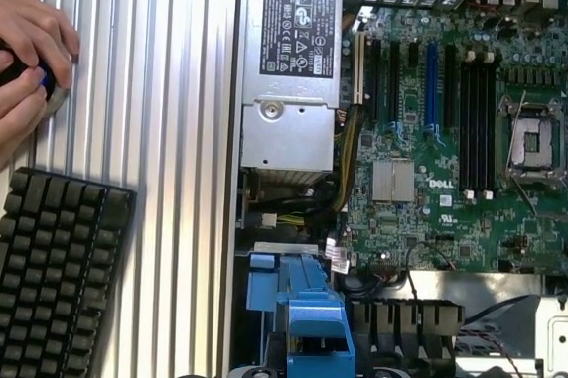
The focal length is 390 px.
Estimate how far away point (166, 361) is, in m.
0.419
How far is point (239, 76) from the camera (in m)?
0.261
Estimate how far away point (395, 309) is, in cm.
33.5
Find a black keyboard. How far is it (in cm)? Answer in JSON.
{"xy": [57, 249], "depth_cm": 38.1}
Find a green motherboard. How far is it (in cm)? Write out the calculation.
Pixel: (522, 224)
Opposite edges: (471, 271), (479, 10)
Span in the image = √((479 − 471)² + (271 − 10)²) = 261 px
Real span ≈ 28.4 cm
Distance from the camera = focal length × real span ÷ span in the image = 390 × 28.4 ÷ 261 = 42.4 cm
